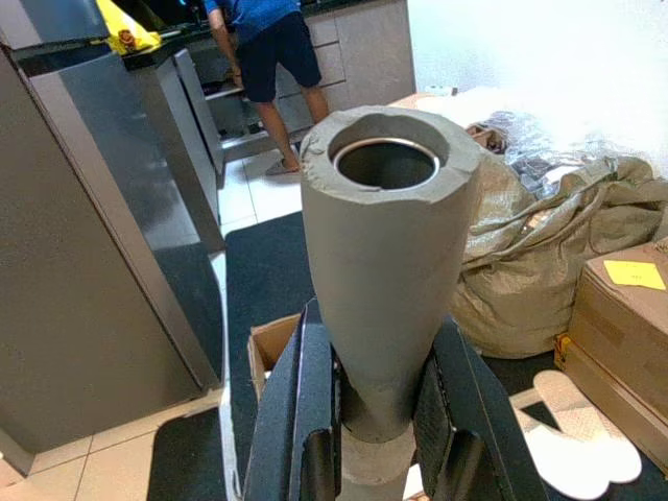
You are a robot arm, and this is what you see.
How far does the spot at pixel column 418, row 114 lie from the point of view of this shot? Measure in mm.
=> Roughly 71 millimetres.
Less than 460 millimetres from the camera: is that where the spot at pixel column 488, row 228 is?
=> No.
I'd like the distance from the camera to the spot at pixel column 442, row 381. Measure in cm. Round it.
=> Roughly 7 centimetres.
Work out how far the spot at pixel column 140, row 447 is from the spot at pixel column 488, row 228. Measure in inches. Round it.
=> Roughly 39 inches.
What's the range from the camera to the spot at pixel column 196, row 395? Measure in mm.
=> Roughly 1146 millimetres.
